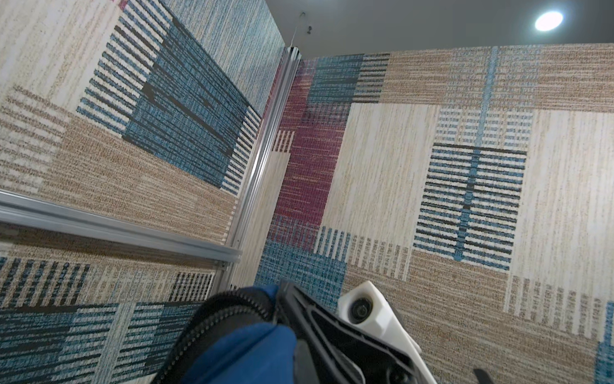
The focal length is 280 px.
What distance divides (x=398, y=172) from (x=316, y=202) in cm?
19.6

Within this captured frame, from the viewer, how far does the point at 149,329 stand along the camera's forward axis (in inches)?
21.55

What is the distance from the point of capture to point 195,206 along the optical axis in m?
0.60

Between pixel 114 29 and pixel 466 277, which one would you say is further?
pixel 466 277

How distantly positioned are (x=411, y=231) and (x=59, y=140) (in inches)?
23.87

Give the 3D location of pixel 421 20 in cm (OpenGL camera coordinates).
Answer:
(76.4, 107.5, -195.2)

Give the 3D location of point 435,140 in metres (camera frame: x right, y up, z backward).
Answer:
(0.271, 0.102, -0.615)

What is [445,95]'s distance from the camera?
632 millimetres

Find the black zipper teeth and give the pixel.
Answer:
(210, 323)

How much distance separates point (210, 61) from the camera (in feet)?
1.84

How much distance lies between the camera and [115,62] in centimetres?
40.0

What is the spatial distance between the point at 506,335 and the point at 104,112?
724 mm

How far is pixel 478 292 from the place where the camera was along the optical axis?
1.693ft

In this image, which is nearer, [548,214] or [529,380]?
[529,380]

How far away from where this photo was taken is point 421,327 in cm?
53.2

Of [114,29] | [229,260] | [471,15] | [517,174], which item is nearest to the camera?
[114,29]

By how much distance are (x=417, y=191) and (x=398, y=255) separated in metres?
0.13

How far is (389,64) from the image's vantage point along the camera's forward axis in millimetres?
707
